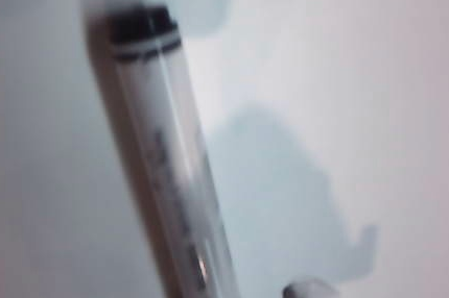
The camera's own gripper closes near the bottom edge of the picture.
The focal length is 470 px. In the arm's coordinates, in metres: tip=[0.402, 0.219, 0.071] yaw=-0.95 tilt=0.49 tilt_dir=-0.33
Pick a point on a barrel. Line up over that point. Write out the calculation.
Barrel: pixel (172, 182)
Where the gripper would land: (100, 223)
Offset right in the image ≈ 0.016 m
Offset up in the image ≈ 0.013 m
Image right, in the arm's axes = (cos(yaw), sin(yaw)) = (cos(-0.95), sin(-0.95)) = (0.582, -0.813)
Image up, in the arm's axes = (-sin(yaw), cos(yaw)) = (0.813, 0.582)
Move = offset right · image right + offset up · image up = 0.016 · (0.582, -0.813) + 0.013 · (0.813, 0.582) = (0.020, -0.005) m
New position = tip + move = (0.402, 0.219) + (0.020, -0.005) = (0.422, 0.214) m
Distance to move = √(0.020² + (-0.005)²) = 0.021 m
Lined up to begin with (within 0.02 m)? 0.021 ≥ 0.02, so no
